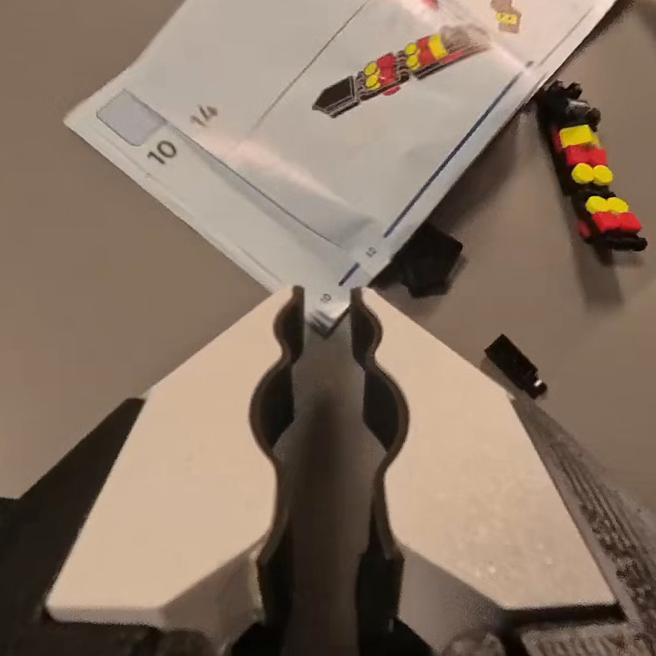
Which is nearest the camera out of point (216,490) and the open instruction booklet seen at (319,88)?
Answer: Point (216,490).
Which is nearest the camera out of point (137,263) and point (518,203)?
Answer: Point (137,263).
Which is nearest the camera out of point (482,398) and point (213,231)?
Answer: Point (482,398).
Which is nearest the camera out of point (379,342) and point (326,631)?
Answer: Point (379,342).
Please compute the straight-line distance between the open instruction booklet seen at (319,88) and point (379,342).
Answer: About 107 mm.
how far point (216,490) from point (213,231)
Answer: About 106 mm.
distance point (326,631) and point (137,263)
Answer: About 111 mm.
